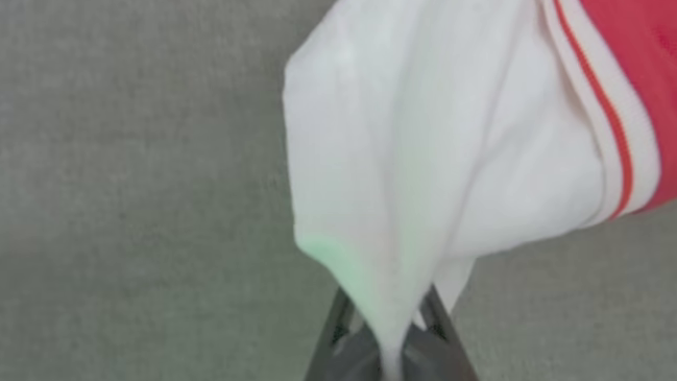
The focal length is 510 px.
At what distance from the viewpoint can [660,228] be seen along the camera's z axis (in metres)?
0.174

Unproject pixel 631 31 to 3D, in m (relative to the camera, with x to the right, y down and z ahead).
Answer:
(0.091, -0.049, 0.150)

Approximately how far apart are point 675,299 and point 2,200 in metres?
0.236

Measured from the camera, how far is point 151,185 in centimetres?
18.0

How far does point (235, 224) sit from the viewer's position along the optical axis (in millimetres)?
178

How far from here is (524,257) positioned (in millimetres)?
174

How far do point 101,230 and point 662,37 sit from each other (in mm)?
194

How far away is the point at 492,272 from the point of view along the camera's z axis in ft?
0.570

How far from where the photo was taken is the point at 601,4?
5.92 inches

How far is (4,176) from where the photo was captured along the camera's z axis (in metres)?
0.183

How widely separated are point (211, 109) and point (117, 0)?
56 mm

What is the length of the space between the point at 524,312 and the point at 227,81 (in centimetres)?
13.2

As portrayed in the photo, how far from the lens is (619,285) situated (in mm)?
173

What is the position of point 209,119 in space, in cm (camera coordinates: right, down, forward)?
(-4.5, -2.5, 18.3)

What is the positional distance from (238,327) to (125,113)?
8.4cm

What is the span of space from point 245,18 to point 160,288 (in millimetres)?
99

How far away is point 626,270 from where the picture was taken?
17.3cm

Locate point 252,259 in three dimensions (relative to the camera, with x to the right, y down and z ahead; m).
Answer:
(-0.029, 0.023, 0.176)
